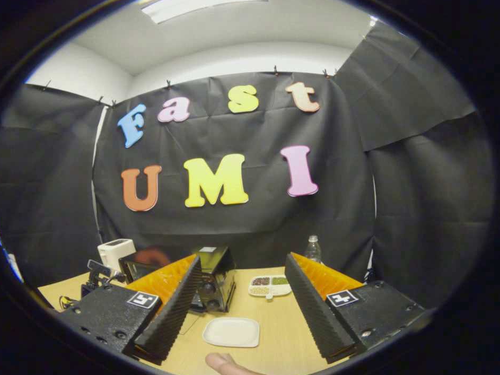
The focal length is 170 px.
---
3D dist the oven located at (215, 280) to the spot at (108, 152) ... 125.5 cm
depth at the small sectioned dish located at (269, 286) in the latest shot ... 53.0 cm
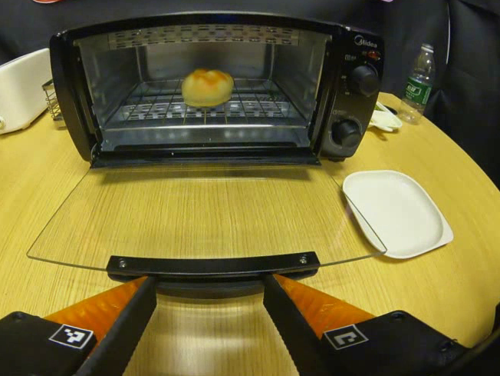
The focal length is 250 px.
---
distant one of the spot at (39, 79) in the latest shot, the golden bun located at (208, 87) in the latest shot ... the spot at (39, 79) in the latest shot
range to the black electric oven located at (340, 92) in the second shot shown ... 20.7 cm
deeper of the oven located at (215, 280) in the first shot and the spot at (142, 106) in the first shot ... the spot at (142, 106) in the first shot
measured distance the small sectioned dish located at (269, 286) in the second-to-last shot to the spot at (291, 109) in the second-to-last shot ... 106.5 cm
